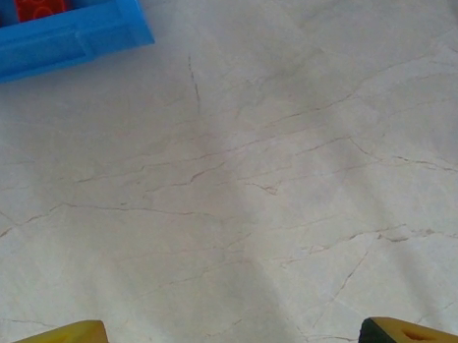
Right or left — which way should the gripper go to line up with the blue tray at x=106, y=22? left
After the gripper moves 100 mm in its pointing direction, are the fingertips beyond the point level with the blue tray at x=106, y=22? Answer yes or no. no
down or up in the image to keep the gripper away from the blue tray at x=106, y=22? down
